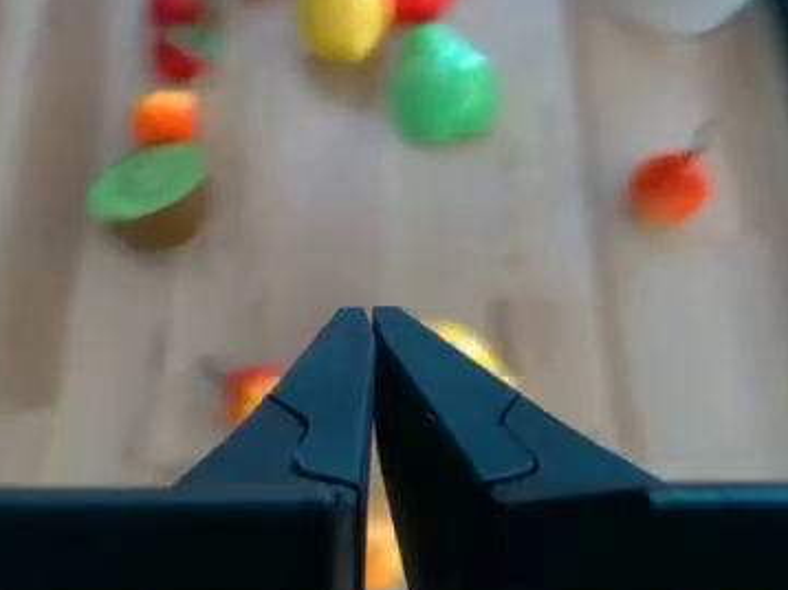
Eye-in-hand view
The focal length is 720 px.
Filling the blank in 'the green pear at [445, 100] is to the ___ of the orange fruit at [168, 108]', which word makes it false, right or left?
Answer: left
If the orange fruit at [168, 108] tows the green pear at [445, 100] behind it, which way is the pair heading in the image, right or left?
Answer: left
